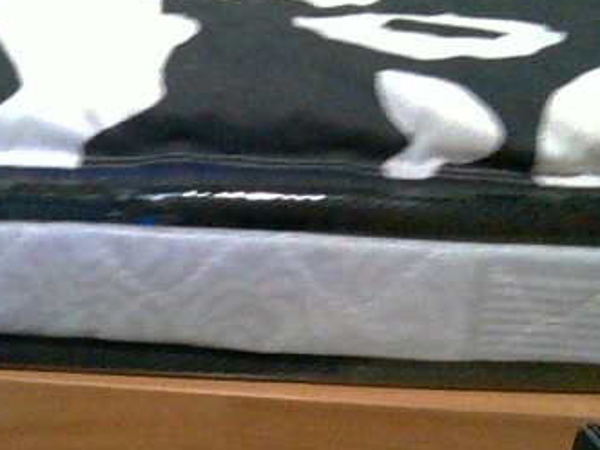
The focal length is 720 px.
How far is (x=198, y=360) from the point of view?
273mm

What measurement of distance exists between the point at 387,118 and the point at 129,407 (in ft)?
0.464

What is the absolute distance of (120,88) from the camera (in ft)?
0.883

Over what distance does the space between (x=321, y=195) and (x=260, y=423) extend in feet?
0.292

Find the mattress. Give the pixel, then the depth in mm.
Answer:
(212, 291), 261 mm

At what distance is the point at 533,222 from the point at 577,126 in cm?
3.8

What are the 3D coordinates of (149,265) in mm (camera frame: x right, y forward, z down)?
(-54, 256, 15)

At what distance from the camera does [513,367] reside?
27.5 centimetres

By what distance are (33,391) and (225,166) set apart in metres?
0.111

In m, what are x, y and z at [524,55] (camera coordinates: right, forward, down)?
(0.088, 0.304, -0.066)

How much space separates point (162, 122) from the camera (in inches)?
10.22

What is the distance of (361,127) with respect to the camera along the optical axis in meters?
0.262

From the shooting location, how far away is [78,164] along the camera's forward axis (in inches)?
10.08

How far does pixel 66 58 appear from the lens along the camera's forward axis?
28.8cm

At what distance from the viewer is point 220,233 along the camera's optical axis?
9.96 inches
